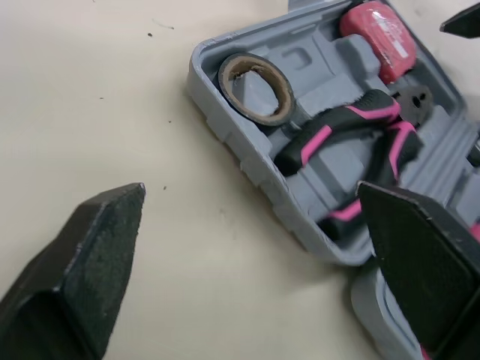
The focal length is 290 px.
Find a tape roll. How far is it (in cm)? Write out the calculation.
Location: (242, 63)
Edge pixels: (226, 59), (288, 120)
Span in pixels = sqrt((288 - 226)^2 + (120 - 59)^2) = 87 px
Real span ≈ 4.4 cm
Distance = focal length * real span / span in pixels = 290 * 4.4 / 87 = 14.7 cm
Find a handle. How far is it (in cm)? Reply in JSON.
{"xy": [377, 109], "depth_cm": 17.5}
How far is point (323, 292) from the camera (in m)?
0.14
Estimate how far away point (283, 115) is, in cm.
14.9
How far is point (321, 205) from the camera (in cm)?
14.4
